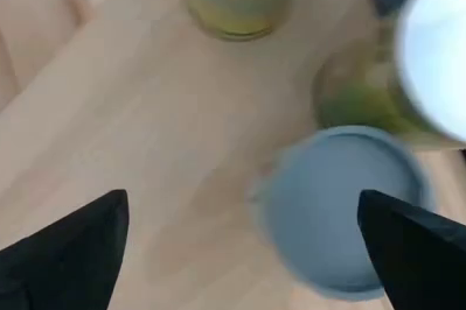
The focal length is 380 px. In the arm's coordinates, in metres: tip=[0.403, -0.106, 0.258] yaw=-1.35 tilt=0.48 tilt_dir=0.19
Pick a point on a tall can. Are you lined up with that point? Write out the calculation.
Tall can: at (461, 82)
Going straight down, the gripper lands at: (228, 193)
Gap right in the picture: about 0.079 m
Gap up in the picture: about 0.041 m
Picture right, in the arm's axes = (cos(yaw), sin(yaw)) = (cos(-1.35), sin(-1.35)) = (0.219, -0.976)
Picture up, in the arm's axes = (-sin(yaw), cos(yaw)) = (0.976, 0.219)
Move = gap right * picture right + gap up * picture up = 0.079 * (0.219, -0.976) + 0.041 * (0.976, 0.219) = (0.057, -0.068) m
New position = tip + move = (0.403, -0.106) + (0.057, -0.068) = (0.460, -0.174) m
Length of the move = sqrt(0.057^2 + (-0.068)^2) = 0.089 m
Lined up (within 0.02 m)? 0.089 >= 0.02, so no
